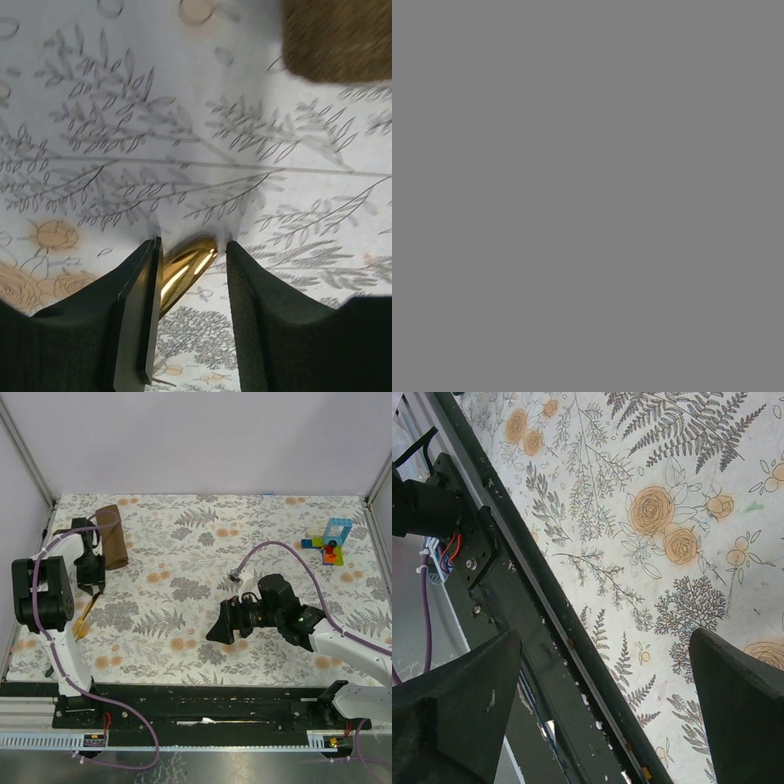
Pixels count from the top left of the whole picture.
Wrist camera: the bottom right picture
How far past the fingertips, in the pointing direction, is the black base rail @ 527,604? Measure in m.
0.144

Relative to my fingertips, how far to the side is the black base rail @ 527,604? Measure in m. Positive means right.
-0.081

